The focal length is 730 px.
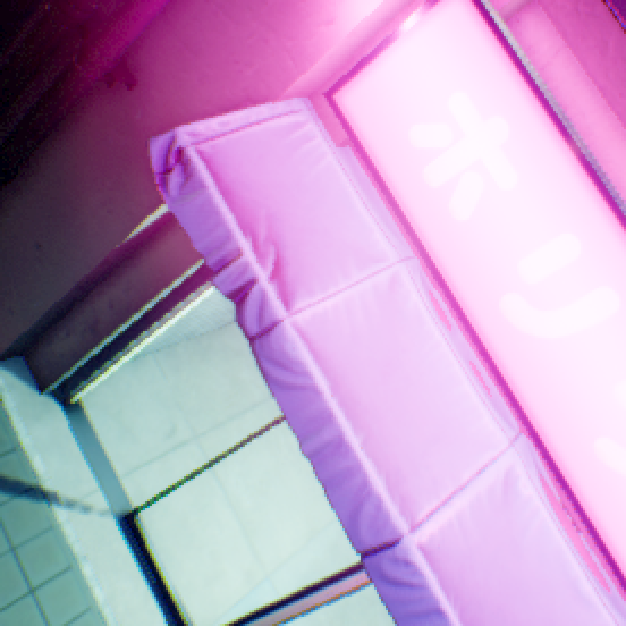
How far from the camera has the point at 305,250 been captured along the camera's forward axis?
14.4ft

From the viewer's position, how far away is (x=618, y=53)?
3.21 m

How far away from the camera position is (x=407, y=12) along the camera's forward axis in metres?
4.09

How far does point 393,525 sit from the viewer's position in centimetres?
393

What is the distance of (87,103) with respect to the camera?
17.8 ft

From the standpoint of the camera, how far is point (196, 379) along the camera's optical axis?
26.6 ft

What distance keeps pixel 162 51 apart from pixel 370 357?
2511 millimetres

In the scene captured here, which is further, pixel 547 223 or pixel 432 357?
pixel 432 357

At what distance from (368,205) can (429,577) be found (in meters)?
2.11

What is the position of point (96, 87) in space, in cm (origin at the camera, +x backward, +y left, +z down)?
(-534, 153, -165)

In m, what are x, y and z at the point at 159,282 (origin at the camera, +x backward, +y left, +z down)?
(-5.81, 1.12, -0.28)

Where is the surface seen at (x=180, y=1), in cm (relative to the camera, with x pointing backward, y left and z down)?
(-472, 86, -207)

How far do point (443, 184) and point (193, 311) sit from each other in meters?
3.60

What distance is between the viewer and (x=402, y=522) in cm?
393

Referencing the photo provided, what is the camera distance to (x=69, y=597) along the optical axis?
251 inches

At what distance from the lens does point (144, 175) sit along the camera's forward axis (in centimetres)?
526

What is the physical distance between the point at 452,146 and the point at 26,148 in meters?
3.16

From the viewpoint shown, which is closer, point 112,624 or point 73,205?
point 73,205

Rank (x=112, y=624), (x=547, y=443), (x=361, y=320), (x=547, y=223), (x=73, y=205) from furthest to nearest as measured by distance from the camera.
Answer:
(x=112, y=624)
(x=73, y=205)
(x=361, y=320)
(x=547, y=443)
(x=547, y=223)

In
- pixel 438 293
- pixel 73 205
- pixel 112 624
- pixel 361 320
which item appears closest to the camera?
pixel 361 320

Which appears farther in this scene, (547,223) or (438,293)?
(438,293)

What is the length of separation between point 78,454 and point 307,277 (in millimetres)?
3520

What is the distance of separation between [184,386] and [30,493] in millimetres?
1839
